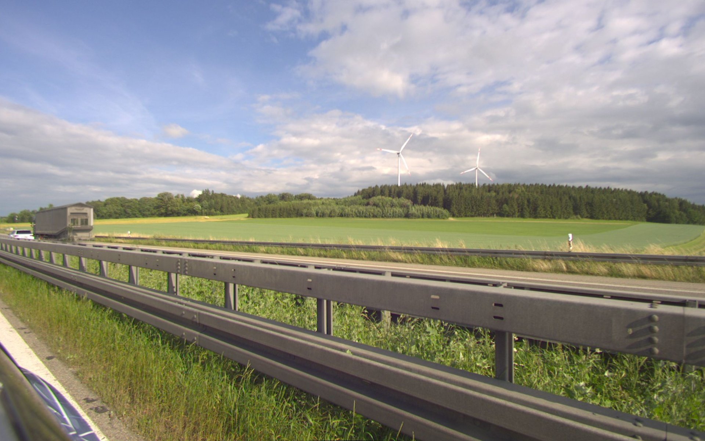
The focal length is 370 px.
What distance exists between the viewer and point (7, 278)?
849cm

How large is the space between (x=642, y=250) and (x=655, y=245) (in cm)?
85

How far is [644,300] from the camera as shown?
7880mm

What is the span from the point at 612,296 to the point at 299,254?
16829 mm

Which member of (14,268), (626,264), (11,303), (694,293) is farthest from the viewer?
(626,264)

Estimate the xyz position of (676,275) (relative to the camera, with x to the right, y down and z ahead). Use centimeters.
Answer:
(1017, 168, 1130)

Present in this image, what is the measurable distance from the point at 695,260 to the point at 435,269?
25.9 ft

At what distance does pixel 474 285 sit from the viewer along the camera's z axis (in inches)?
405

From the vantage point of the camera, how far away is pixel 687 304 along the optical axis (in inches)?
304

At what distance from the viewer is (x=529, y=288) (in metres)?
9.60

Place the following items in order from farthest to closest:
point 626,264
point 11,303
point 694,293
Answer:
point 626,264, point 694,293, point 11,303

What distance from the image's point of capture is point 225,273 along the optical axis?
13997 mm

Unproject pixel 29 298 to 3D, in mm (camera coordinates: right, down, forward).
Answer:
(-5741, 1395, 6625)

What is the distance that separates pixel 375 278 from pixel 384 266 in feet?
11.2

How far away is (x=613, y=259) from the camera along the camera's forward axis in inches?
493

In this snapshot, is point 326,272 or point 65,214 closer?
point 326,272

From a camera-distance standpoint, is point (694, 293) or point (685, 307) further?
point (694, 293)

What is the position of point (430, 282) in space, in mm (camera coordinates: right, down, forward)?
(2511, 1850, 11081)

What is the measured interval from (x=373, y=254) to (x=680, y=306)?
12.9 metres

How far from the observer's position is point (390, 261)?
18118mm

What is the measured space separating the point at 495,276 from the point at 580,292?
3022 millimetres

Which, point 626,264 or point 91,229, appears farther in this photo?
point 91,229

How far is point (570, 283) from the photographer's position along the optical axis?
1038cm
